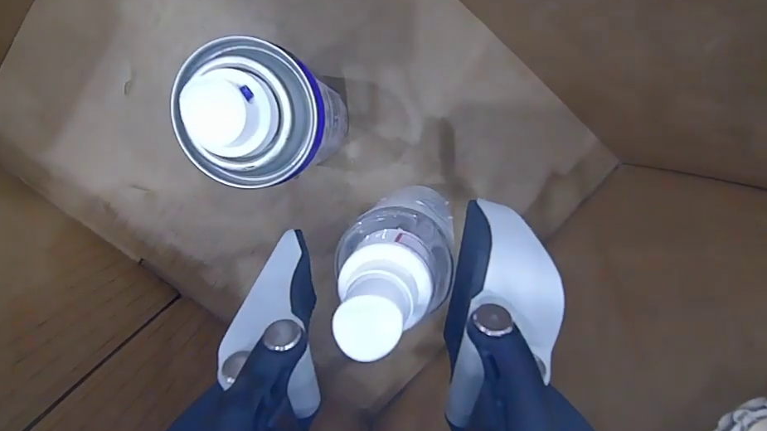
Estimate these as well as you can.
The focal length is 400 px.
Q1. How wide should I open the fingers to get around the spray can seen at (253, 116)? No need to be exact.
A1. 5 cm.

Q2. Depth estimate for the spray can seen at (253, 116), please. No need to be exact.
A2. 11 cm.

